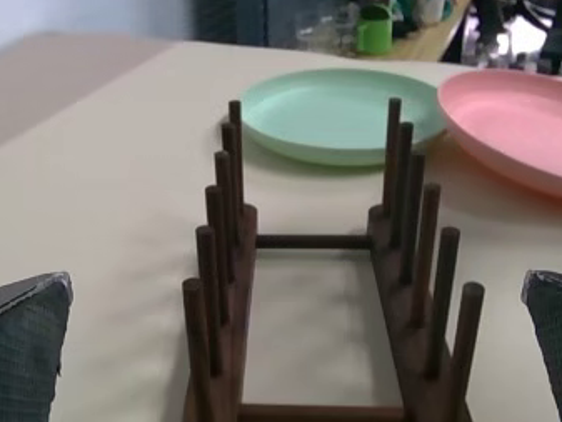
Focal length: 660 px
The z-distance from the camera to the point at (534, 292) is 102mm.
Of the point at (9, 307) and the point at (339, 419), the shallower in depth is the point at (9, 307).
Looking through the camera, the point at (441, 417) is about 276mm away.
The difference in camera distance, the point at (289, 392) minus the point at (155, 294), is -72mm.
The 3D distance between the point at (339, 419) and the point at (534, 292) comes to 206mm.
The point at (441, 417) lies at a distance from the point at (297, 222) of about 204mm.
